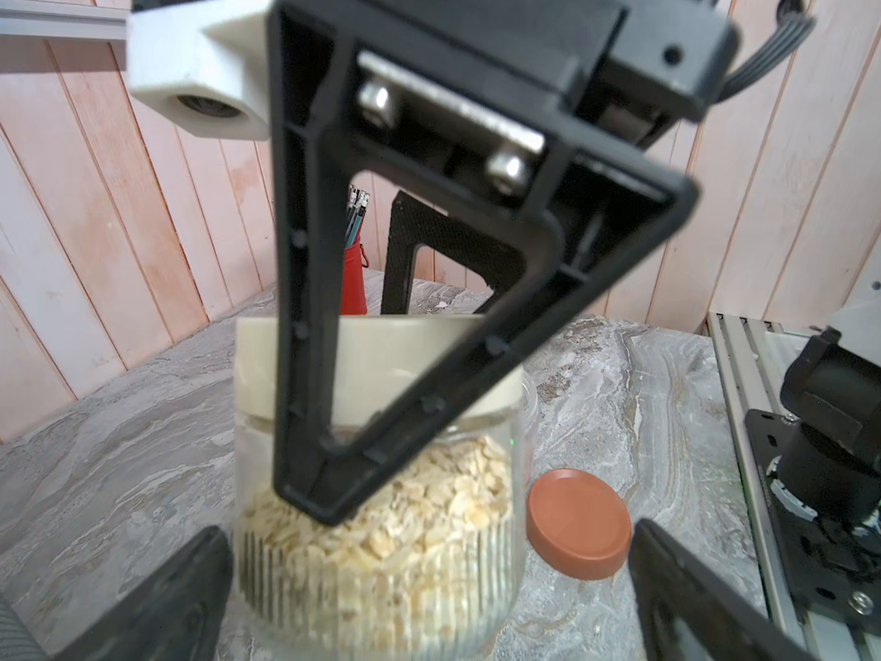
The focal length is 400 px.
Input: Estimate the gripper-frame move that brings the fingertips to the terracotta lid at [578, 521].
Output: 11.7 centimetres right, 19.3 centimetres down, 15.0 centimetres forward
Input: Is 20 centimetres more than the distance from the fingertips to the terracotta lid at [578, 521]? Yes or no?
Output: no
